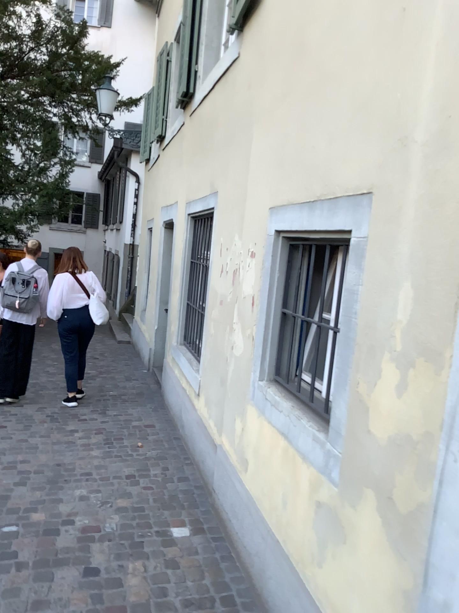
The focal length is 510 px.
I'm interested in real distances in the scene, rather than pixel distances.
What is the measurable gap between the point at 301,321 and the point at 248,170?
3.70 feet

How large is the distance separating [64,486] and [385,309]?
273 centimetres

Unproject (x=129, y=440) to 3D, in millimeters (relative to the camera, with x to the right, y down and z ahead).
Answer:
(-856, 1209, 4352)

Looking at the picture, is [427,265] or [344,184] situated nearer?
[427,265]

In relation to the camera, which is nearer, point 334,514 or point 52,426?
point 334,514

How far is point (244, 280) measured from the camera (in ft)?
10.3

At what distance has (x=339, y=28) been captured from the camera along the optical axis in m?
1.97

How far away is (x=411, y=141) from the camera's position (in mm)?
1451

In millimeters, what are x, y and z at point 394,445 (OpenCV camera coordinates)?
(471, 413, 1437)

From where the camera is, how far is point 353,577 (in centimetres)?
159

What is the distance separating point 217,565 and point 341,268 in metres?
1.69

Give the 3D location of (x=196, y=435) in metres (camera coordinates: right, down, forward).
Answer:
(-0.25, 1.05, 3.91)

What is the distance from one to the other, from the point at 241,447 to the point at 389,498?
1.49 m

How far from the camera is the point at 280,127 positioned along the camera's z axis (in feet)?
8.52

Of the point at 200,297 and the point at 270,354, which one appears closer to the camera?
the point at 270,354

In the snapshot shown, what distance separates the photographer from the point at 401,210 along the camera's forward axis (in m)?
1.49

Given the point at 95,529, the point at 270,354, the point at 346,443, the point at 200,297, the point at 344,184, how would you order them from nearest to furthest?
the point at 346,443 < the point at 344,184 < the point at 270,354 < the point at 95,529 < the point at 200,297

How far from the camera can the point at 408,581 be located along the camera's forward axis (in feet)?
4.39

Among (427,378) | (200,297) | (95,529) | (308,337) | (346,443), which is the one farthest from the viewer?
(200,297)

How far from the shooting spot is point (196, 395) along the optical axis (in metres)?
4.24

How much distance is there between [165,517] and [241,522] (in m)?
0.61

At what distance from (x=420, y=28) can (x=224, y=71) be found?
2.71 meters

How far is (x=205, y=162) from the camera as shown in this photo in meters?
4.43
